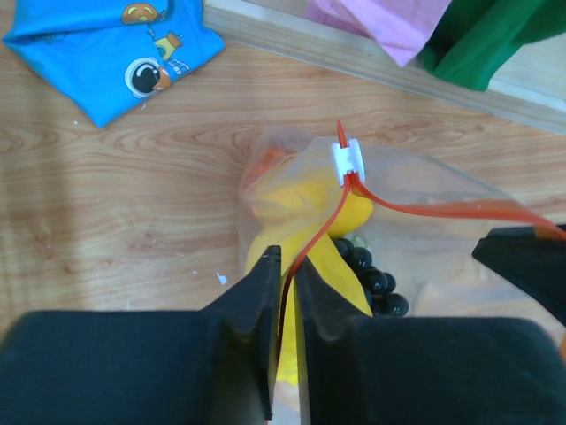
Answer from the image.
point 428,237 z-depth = 17 inches
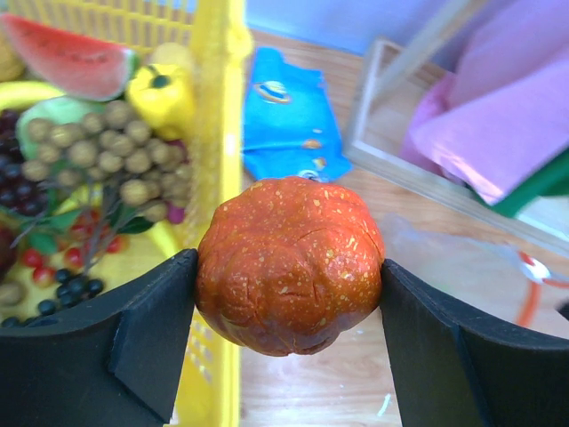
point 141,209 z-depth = 15 inches
